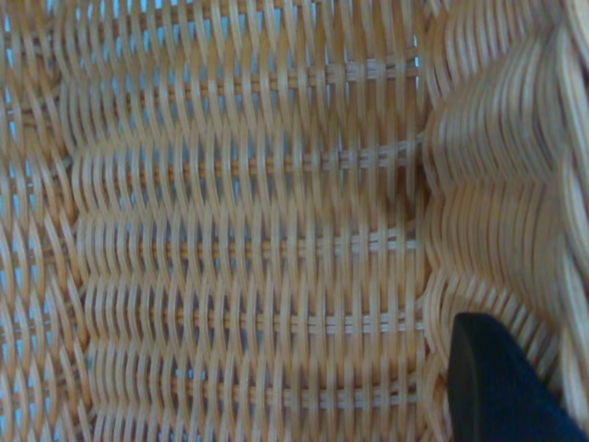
[request] 12 centimetres: is the spot at pixel (179, 18) farther than that from the camera?
[1] No
[2] Yes
[reply] [2]
[request] I'm wondering how far the spot at pixel (187, 276) is from the spot at pixel (179, 18).
[1] 13 centimetres
[2] 22 centimetres
[3] 36 centimetres
[4] 8 centimetres
[reply] [4]
[request] Pick the nearer of the spot at pixel (243, 264) and the spot at pixel (507, 391).
[1] the spot at pixel (507, 391)
[2] the spot at pixel (243, 264)
[reply] [1]
[request] Camera distance of the spot at pixel (187, 276)?
[1] 18 centimetres
[2] 28 centimetres
[reply] [1]
[request] What's the distance to the spot at pixel (231, 277) from the camera position?
[1] 7 centimetres
[2] 17 centimetres
[3] 11 centimetres
[reply] [2]
[request] Please verify whether the lens is less than 30 centimetres from the spot at pixel (290, 19).
[1] No
[2] Yes
[reply] [2]
[request] Please tell me the depth of the spot at pixel (329, 212) as seen from the camera.
[1] 16 centimetres
[2] 11 centimetres
[reply] [1]
[request] What is the direct line distance between the spot at pixel (329, 212) and the spot at pixel (290, 19)?
[1] 3 centimetres
[2] 2 centimetres
[3] 1 centimetre
[4] 6 centimetres
[reply] [4]
